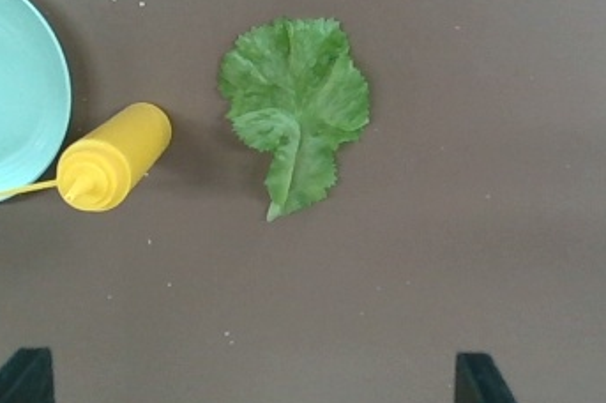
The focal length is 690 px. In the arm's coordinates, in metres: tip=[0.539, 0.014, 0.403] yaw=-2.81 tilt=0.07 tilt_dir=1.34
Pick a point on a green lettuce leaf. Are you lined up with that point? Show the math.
Green lettuce leaf: at (292, 85)
Spot straight below the gripper: (305, 110)
Gap right in the image ≈ -0.010 m
Gap up in the image ≈ 0.019 m
Image right, in the arm's axes = (cos(yaw), sin(yaw)) = (cos(-2.81), sin(-2.81)) = (-0.946, -0.326)
Image up, in the arm's axes = (-sin(yaw), cos(yaw)) = (0.326, -0.946)
Move = gap right × image right + gap up × image up = -0.010 × (-0.946, -0.326) + 0.019 × (0.326, -0.946) = (0.016, -0.015) m
New position = tip + move = (0.539, 0.014) + (0.016, -0.015) = (0.555, -0.001) m
Length of the move = √(0.016² + (-0.015)²) = 0.022 m
Lined up (within 0.02 m)? 0.022 ≥ 0.02, so no
